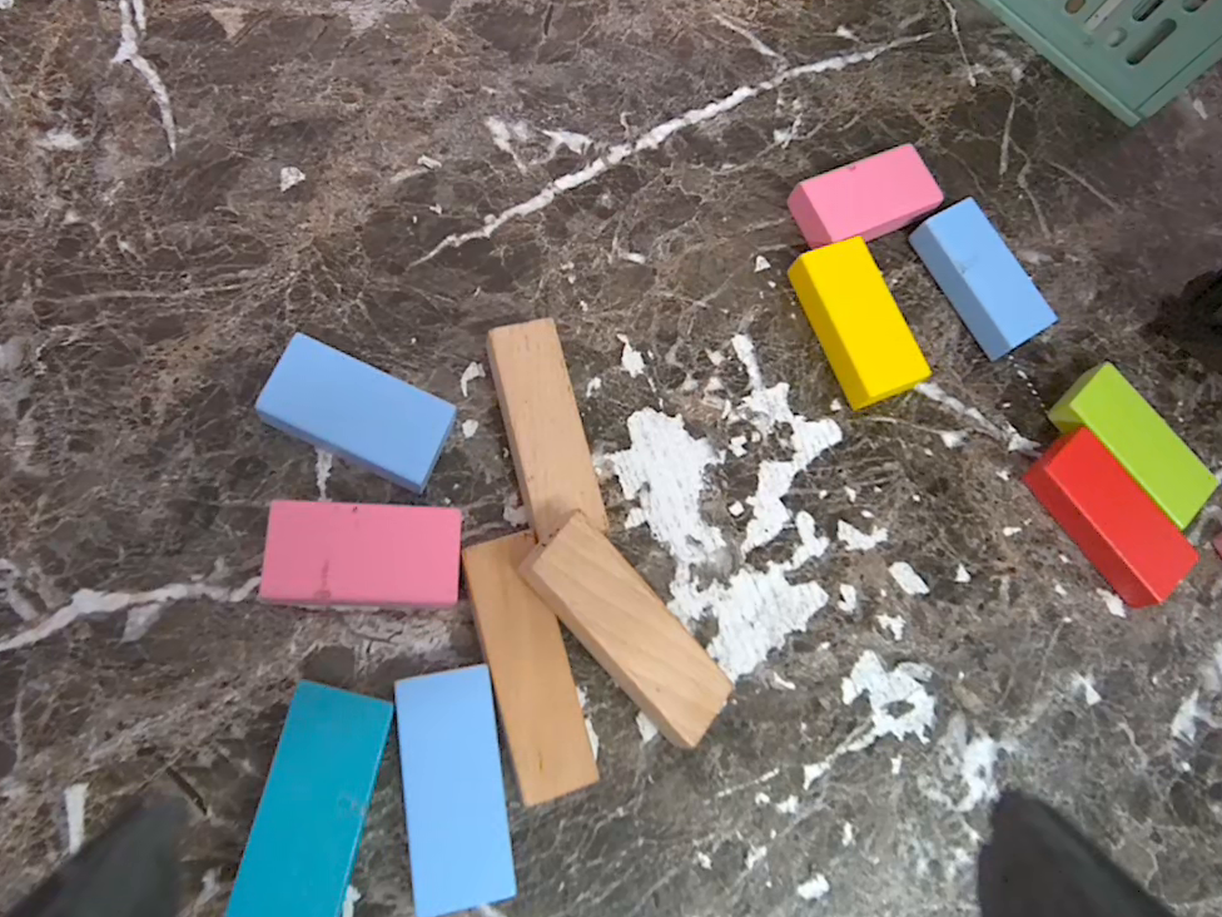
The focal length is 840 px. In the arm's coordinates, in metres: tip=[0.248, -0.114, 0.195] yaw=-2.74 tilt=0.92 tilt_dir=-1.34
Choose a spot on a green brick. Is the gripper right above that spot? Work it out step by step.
Green brick: pixel (1101, 404)
Where the gripper would land: (461, 803)
Error right in the picture ≈ 0.244 m
Error up in the picture ≈ 0.131 m
Picture right, in the arm's axes = (cos(yaw), sin(yaw)) = (cos(-2.74), sin(-2.74)) = (-0.920, -0.391)
Picture up, in the arm's axes = (-sin(yaw), cos(yaw)) = (0.391, -0.920)
Move = error right × picture right + error up × picture up = 0.244 × (-0.920, -0.391) + 0.131 × (0.391, -0.920) = (-0.173, -0.216) m
Goal = tip + move = (0.248, -0.114) + (-0.173, -0.216) = (0.075, -0.330) m
Distance to move = √((-0.173)² + (-0.216)²) = 0.277 m
Lined up (within 0.02 m)? 0.277 ≥ 0.02, so no
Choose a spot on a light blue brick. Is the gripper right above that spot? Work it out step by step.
Light blue brick: pixel (958, 241)
Where the gripper would land: (461, 803)
Error right in the picture ≈ 0.193 m
Error up in the picture ≈ 0.195 m
Picture right, in the arm's axes = (cos(yaw), sin(yaw)) = (cos(-2.74), sin(-2.74)) = (-0.920, -0.391)
Picture up, in the arm's axes = (-sin(yaw), cos(yaw)) = (0.391, -0.920)
Move = error right × picture right + error up × picture up = 0.193 × (-0.920, -0.391) + 0.195 × (0.391, -0.920) = (-0.101, -0.255) m
Goal = tip + move = (0.248, -0.114) + (-0.101, -0.255) = (0.147, -0.369) m
Distance to move = √((-0.101)² + (-0.255)²) = 0.274 m
Lined up (within 0.02 m)? 0.274 ≥ 0.02, so no
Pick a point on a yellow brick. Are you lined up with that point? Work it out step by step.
Yellow brick: pixel (842, 288)
Where the gripper would land: (461, 803)
Error right in the picture ≈ 0.138 m
Error up in the picture ≈ 0.169 m
Picture right, in the arm's axes = (cos(yaw), sin(yaw)) = (cos(-2.74), sin(-2.74)) = (-0.920, -0.391)
Picture up, in the arm's axes = (-sin(yaw), cos(yaw)) = (0.391, -0.920)
Move = error right × picture right + error up × picture up = 0.138 × (-0.920, -0.391) + 0.169 × (0.391, -0.920) = (-0.061, -0.209) m
Goal = tip + move = (0.248, -0.114) + (-0.061, -0.209) = (0.187, -0.323) m
Distance to move = √((-0.061)² + (-0.209)²) = 0.218 m
Lined up (within 0.02 m)? 0.218 ≥ 0.02, so no
